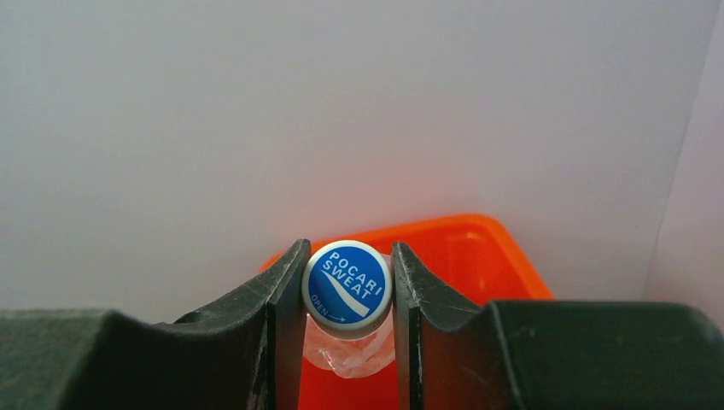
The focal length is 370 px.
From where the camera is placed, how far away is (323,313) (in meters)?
0.11

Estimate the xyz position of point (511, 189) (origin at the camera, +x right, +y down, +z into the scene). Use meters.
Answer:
(0.184, -0.018, 0.475)

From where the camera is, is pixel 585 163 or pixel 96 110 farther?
pixel 585 163

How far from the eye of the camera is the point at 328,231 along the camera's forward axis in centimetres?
48.7

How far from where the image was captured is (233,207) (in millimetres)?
460

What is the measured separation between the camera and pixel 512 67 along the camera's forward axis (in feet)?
1.30

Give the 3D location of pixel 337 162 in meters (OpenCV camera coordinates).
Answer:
(-0.037, -0.048, 0.439)

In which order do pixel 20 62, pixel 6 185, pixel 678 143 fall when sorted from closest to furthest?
pixel 20 62 < pixel 6 185 < pixel 678 143

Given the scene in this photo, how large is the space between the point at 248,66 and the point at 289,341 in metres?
0.35

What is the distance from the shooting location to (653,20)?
0.38 m

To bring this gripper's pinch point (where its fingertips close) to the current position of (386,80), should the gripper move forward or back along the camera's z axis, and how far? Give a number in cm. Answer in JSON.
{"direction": "forward", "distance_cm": 24.5}

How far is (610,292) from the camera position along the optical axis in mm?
586

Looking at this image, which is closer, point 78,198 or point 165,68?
point 165,68

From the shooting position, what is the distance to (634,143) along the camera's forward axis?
453mm

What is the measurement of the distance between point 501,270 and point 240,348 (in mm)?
389

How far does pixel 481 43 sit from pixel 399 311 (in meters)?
0.35

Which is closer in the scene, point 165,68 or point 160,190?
point 165,68

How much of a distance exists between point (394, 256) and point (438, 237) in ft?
1.16

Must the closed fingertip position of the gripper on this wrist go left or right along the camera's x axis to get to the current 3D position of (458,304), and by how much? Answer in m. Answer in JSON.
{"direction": "right", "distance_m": 0.026}

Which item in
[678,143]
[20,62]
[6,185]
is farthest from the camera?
[678,143]

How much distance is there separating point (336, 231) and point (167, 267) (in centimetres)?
23.4

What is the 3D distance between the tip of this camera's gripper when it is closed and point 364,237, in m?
0.33

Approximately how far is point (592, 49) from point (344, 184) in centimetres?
31.1

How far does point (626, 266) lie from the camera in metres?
0.56

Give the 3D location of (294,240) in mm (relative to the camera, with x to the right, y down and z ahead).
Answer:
(-99, 49, 490)

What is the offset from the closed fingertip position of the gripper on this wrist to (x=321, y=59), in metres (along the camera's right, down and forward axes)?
(-0.043, -0.166, 0.230)

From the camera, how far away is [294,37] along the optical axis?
36.6cm
